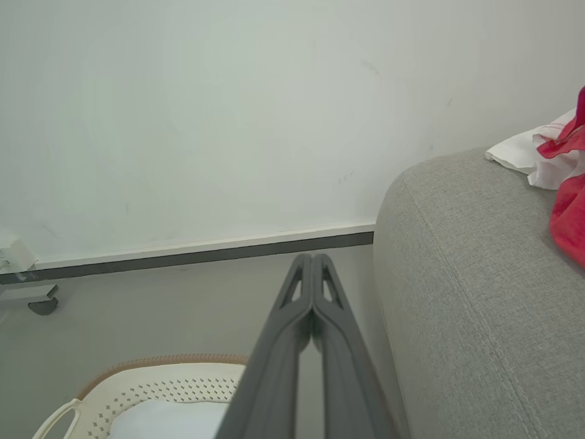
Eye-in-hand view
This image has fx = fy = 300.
(1) whether pixel (131, 366) is farther from the viewer than pixel (169, 288)
Reply YES or NO.
Solution: NO
(2) whether pixel (482, 385) is farther from the viewer than pixel (133, 180)
Reply YES or NO.
Solution: NO
(3) whether pixel (510, 248) is farther from the viewer than pixel (254, 122)
Reply YES or NO.
Solution: NO
(4) How far are pixel (133, 180) and pixel (510, 248) from each other? A rough figure will do. Spell it out.
Solution: seventy-eight centimetres
(5) How far off is pixel (518, 283) from whoever took this picture? A rough figure will do. Spell it out.
Solution: twenty-two centimetres
(6) Find the real distance, not the image one, between pixel (482, 385) and pixel (131, 366). A rough figure will do. Spell it out.
Solution: forty-eight centimetres
